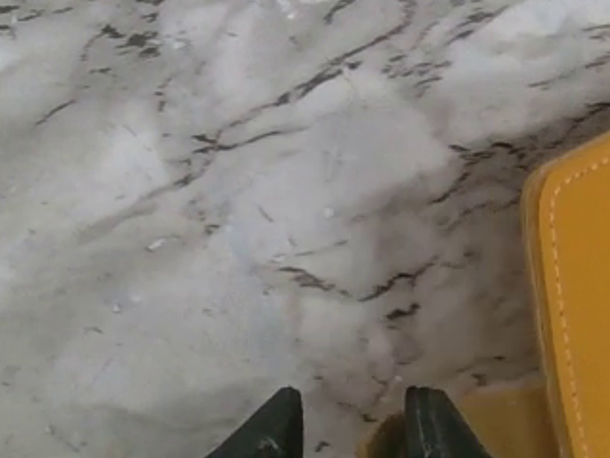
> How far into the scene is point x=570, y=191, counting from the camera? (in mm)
137
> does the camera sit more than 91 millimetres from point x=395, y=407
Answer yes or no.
yes
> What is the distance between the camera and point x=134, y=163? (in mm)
144
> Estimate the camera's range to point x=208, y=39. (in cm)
14.3
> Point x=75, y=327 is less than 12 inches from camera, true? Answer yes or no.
yes
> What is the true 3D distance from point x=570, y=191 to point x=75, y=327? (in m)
0.088
